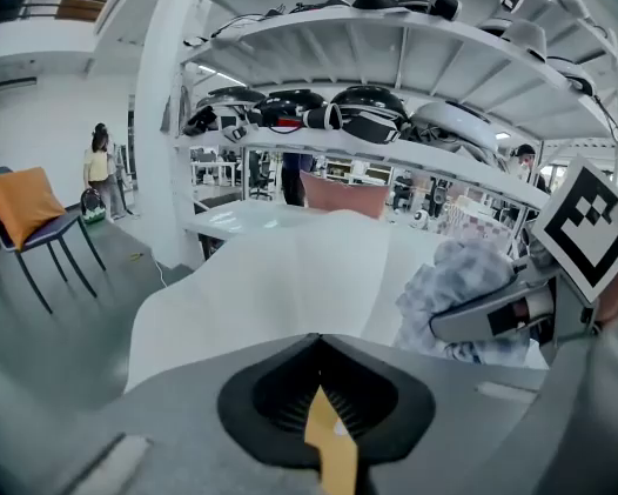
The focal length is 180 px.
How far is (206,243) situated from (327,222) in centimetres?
116.7

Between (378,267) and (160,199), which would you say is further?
(160,199)

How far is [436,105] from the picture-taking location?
0.410 m

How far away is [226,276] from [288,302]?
0.149 metres

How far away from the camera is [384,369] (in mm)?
58

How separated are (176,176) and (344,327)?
1.049 m

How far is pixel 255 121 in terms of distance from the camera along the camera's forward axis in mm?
545

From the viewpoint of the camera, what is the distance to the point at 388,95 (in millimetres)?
501

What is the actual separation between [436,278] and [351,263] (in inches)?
9.93

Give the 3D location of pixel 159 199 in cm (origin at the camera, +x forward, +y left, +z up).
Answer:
(77.5, 79.9, 25.7)

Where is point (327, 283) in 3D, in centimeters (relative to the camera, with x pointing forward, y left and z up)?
(40.8, -4.2, -8.6)

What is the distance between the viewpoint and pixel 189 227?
0.845 m

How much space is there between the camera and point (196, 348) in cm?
28.1

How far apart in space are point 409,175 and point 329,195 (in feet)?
12.945

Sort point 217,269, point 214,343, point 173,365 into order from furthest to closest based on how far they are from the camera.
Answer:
point 217,269 > point 214,343 > point 173,365

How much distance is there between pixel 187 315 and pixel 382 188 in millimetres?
1074

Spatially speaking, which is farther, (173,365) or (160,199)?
(160,199)

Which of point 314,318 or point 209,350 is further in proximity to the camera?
point 314,318

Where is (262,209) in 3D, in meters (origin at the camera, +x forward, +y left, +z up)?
(1.086, 0.292, 0.237)

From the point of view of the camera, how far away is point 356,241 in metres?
0.417

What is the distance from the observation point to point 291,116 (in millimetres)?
486

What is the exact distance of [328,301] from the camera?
1.331 ft

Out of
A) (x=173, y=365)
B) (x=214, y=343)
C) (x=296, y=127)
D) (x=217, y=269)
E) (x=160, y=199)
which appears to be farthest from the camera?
(x=160, y=199)
